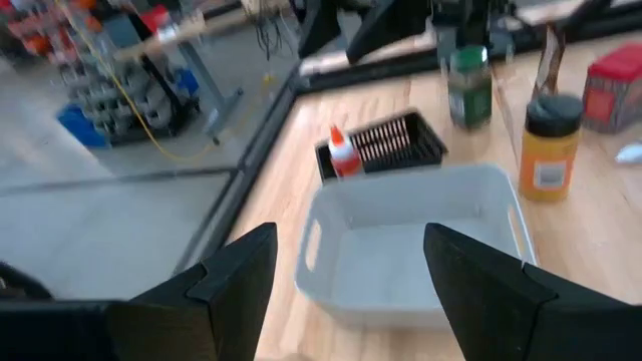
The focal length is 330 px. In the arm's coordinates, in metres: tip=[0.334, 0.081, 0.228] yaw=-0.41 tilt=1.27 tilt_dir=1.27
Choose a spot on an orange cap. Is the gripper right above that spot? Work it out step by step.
Orange cap: at (337, 139)
Spot straight below the gripper: below the image
Gap right in the image ≈ -0.033 m
Gap up in the image ≈ 0.257 m
Image right, in the arm's axes = (cos(yaw), sin(yaw)) = (cos(-0.41), sin(-0.41)) = (0.917, -0.399)
Image up, in the arm's axes = (-sin(yaw), cos(yaw)) = (0.399, 0.917)
Move = gap right × image right + gap up × image up = -0.033 × (0.917, -0.399) + 0.257 × (0.399, 0.917) = (0.072, 0.249) m
Goal = tip + move = (0.334, 0.081) + (0.072, 0.249) = (0.406, 0.330) m
Distance to move = √(0.072² + 0.249²) = 0.259 m
Lined up (within 0.02 m)? 0.259 ≥ 0.02, so no
